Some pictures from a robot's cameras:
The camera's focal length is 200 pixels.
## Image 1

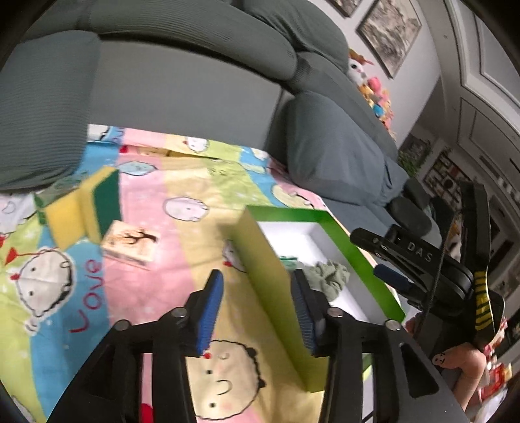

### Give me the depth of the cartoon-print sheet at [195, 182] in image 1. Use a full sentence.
The distance from the camera to the cartoon-print sheet at [195, 182] in image 1 is 42.0 cm.

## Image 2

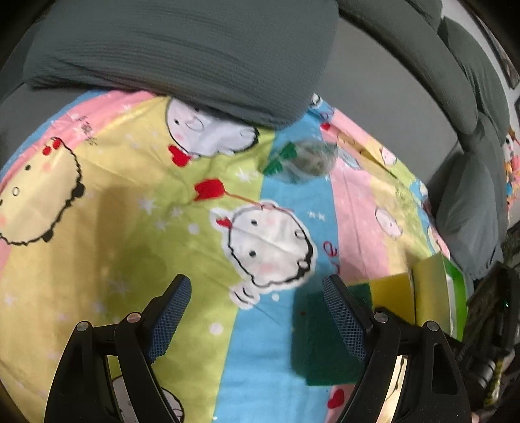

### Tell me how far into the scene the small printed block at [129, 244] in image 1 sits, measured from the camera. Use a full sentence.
The distance between the camera and the small printed block at [129, 244] in image 1 comes out to 21.1 cm.

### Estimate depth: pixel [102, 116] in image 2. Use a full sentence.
Pixel [102, 116] in image 2 has a depth from the camera of 17.2 cm.

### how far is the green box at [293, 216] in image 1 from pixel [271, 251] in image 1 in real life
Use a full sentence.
Measured point to point, pixel [271, 251] in image 1 and the green box at [293, 216] in image 1 are 13.6 cm apart.

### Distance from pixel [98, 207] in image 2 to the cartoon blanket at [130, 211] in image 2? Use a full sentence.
The direct distance between the cartoon blanket at [130, 211] in image 2 and pixel [98, 207] in image 2 works out to 3.4 cm.

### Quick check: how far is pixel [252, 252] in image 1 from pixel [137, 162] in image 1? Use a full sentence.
Pixel [252, 252] in image 1 and pixel [137, 162] in image 1 are 36.4 cm apart.

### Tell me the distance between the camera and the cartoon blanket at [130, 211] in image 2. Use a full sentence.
Relative to the camera, the cartoon blanket at [130, 211] in image 2 sits at a depth of 16.4 cm.

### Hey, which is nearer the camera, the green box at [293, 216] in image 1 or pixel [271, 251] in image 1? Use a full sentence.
Of the green box at [293, 216] in image 1 and pixel [271, 251] in image 1, the lower depth value goes to pixel [271, 251] in image 1.

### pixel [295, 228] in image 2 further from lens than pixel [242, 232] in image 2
yes

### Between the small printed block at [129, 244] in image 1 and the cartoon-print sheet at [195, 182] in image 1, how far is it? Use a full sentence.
The direct distance between the cartoon-print sheet at [195, 182] in image 1 and the small printed block at [129, 244] in image 1 works out to 23.9 cm.

